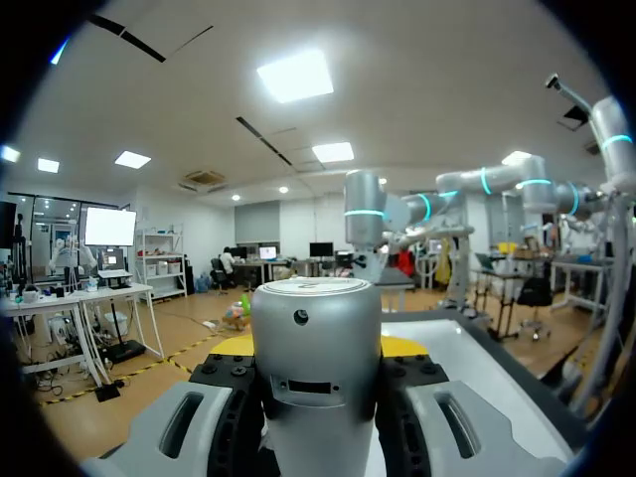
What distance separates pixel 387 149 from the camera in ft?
10.29

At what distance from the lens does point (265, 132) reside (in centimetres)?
252.3

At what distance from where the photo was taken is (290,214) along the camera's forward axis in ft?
17.49

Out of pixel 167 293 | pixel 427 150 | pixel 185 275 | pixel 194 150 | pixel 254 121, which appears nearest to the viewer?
pixel 254 121

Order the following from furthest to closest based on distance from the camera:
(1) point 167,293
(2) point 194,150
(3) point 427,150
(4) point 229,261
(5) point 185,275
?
(4) point 229,261 > (5) point 185,275 > (1) point 167,293 > (3) point 427,150 > (2) point 194,150

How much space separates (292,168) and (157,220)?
10.815 feet

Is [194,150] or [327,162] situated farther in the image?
[327,162]

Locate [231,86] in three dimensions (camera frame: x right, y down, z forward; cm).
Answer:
(-92.3, -159.4, 151.9)

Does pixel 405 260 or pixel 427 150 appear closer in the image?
pixel 427 150

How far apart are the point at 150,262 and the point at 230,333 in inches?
112.94

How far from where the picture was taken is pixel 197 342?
1.93m

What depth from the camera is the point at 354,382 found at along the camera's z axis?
0.07 metres

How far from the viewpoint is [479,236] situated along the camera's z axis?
4346mm

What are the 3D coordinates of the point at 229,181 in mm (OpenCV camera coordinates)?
(-2050, -1403, 4136)

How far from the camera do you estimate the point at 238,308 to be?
247.1 cm

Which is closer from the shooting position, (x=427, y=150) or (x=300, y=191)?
(x=427, y=150)

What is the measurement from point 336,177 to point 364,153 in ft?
3.76

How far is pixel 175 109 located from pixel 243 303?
2.61 meters

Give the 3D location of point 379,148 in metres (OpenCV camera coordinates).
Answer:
(0.918, -1.586, 3.105)

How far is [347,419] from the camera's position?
2.45 inches

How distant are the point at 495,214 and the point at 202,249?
7494 mm

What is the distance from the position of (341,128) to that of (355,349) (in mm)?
2995

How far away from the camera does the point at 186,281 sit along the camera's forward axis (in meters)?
4.26
